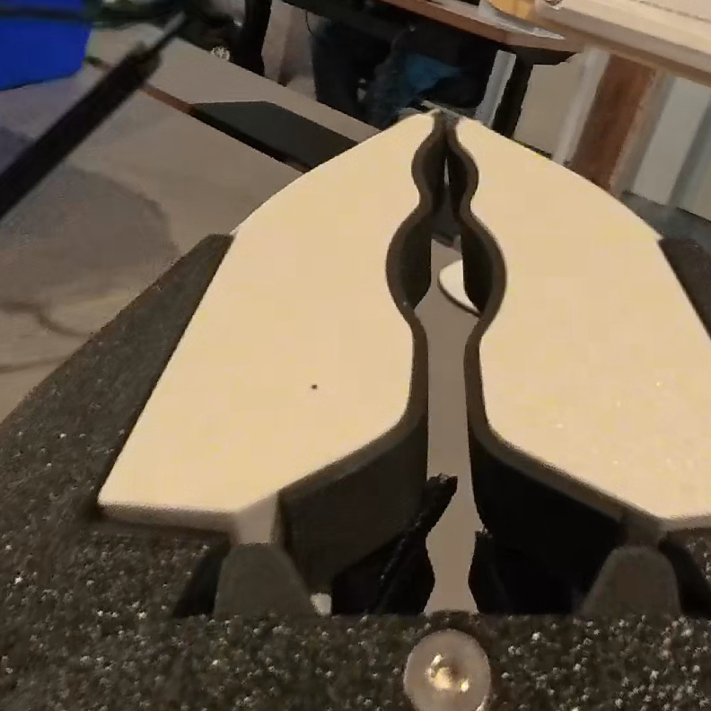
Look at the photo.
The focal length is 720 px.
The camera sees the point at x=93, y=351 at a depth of 8.4 centimetres.
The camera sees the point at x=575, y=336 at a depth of 7.9 centimetres.
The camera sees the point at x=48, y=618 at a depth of 6.5 centimetres.
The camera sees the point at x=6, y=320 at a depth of 28.8 centimetres.
